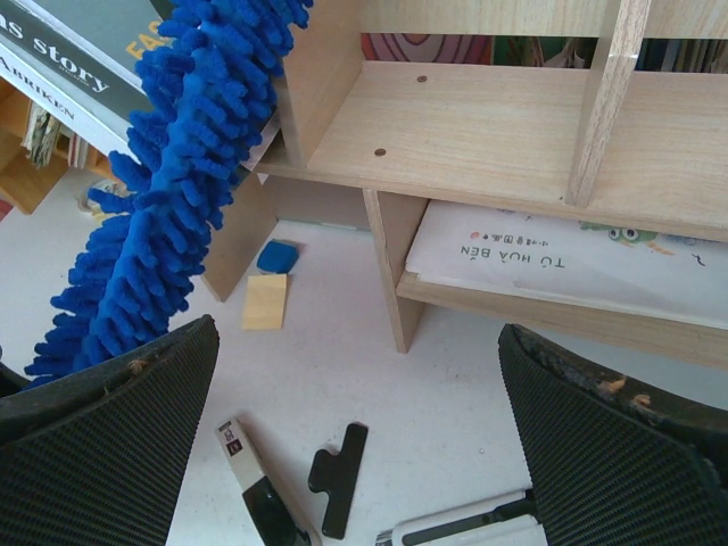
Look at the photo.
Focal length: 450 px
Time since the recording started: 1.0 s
Q1. From this vantage point, how far off is the spot at [334, 499], in inches? No need to be exact.
A1. The range from the camera to the spot at [334, 499] is 16 inches.

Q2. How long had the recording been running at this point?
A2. 1.0 s

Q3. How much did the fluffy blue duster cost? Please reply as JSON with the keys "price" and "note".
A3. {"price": null, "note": "The photo can't show what the duster cost."}

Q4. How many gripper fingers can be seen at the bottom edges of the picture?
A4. Two fingers

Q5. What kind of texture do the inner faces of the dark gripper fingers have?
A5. They are covered in fine parallel ridges.

Q6. the white booklet at [546, 256] further than 20 inches from cam
A6. no

